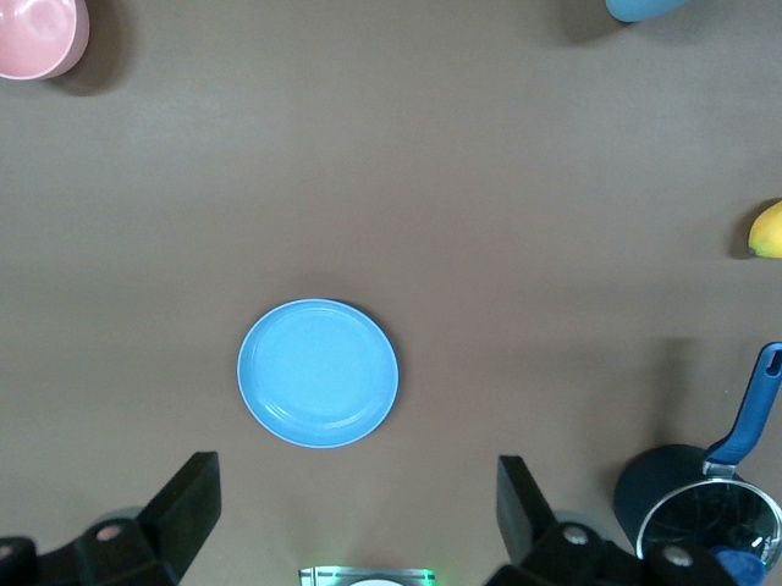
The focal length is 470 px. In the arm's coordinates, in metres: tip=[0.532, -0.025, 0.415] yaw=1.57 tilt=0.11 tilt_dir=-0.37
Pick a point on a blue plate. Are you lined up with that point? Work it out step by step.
Blue plate: at (315, 369)
Spot straight below the gripper: (395, 269)
Gap right in the picture ≈ -0.102 m
Gap up in the picture ≈ -0.127 m
Picture right, in the arm's axes = (cos(yaw), sin(yaw)) = (cos(1.57), sin(1.57)) = (0.001, 1.000)
Picture up, in the arm's axes = (-sin(yaw), cos(yaw)) = (-1.000, 0.001)
Move = gap right × picture right + gap up × picture up = -0.102 × (0.001, 1.000) + (-0.127) × (-1.000, 0.001) = (0.127, -0.102) m
New position = tip + move = (0.532, -0.025) + (0.127, -0.102) = (0.659, -0.127) m
Length of the move = √(0.127² + (-0.102)²) = 0.163 m
Lined up (within 0.02 m)? 0.163 ≥ 0.02, so no
